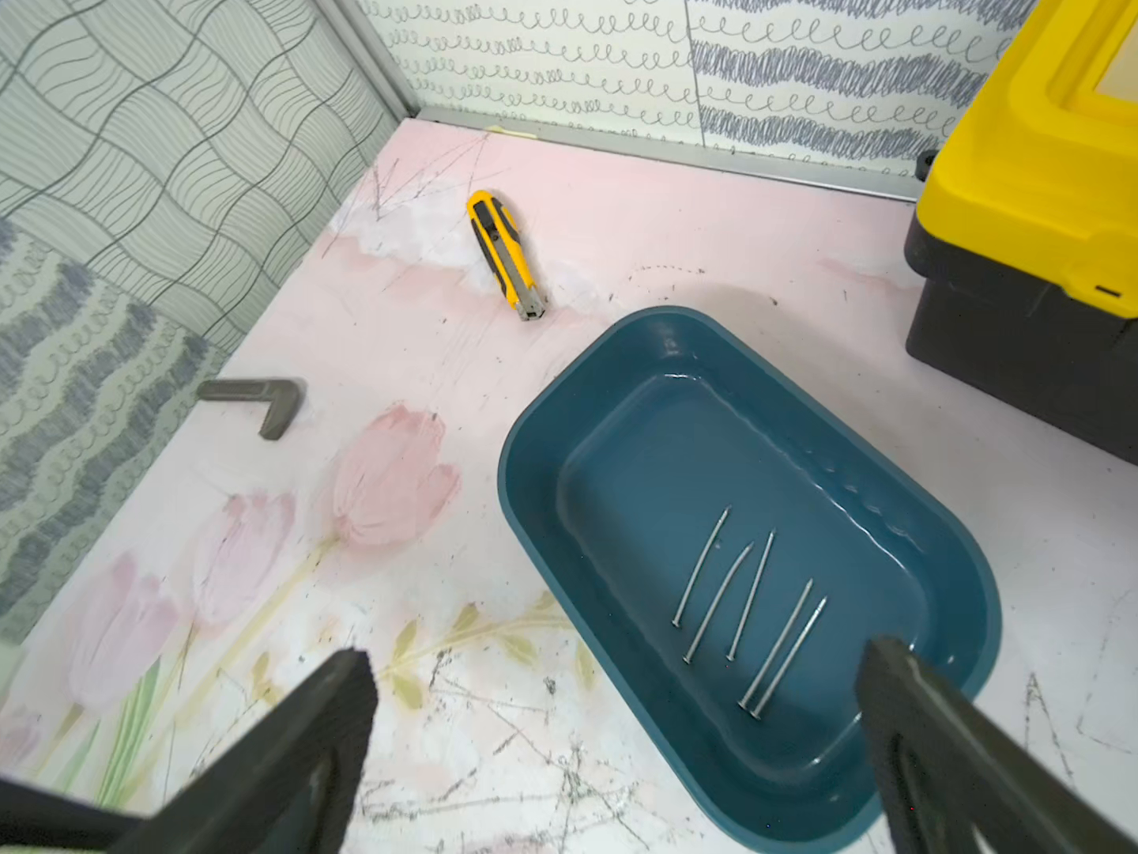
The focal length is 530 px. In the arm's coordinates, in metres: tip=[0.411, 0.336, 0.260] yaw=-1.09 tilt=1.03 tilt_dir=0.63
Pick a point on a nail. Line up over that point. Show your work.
Nail: at (747, 546)
Going straight down, the gripper lands at: (716, 700)
Offset right in the picture ≈ 0.026 m
Offset up in the picture ≈ 0.074 m
Picture right, in the arm's axes = (cos(yaw), sin(yaw)) = (cos(-1.09), sin(-1.09)) = (0.462, -0.887)
Picture up, in the arm's axes = (-sin(yaw), cos(yaw)) = (0.887, 0.462)
Move = offset right × picture right + offset up × picture up = 0.026 × (0.462, -0.887) + 0.074 × (0.887, 0.462) = (0.078, 0.011) m
Target = tip + move = (0.411, 0.336) + (0.078, 0.011) = (0.489, 0.347) m
Distance to move = √(0.078² + 0.011²) = 0.079 m
Lined up to begin with (within 0.02 m)? 0.079 ≥ 0.02, so no
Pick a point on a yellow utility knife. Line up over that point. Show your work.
Yellow utility knife: at (495, 226)
Going straight down, the gripper lands at: (716, 700)
Offset right in the picture ≈ -0.161 m
Offset up in the picture ≈ 0.341 m
Picture right, in the arm's axes = (cos(yaw), sin(yaw)) = (cos(-1.09), sin(-1.09)) = (0.462, -0.887)
Picture up, in the arm's axes = (-sin(yaw), cos(yaw)) = (0.887, 0.462)
Move = offset right × picture right + offset up × picture up = -0.161 × (0.462, -0.887) + 0.341 × (0.887, 0.462) = (0.228, 0.300) m
Target = tip + move = (0.411, 0.336) + (0.228, 0.300) = (0.639, 0.636) m
Distance to move = √(0.228² + 0.300²) = 0.377 m
Lined up to begin with (within 0.02 m)? 0.377 ≥ 0.02, so no
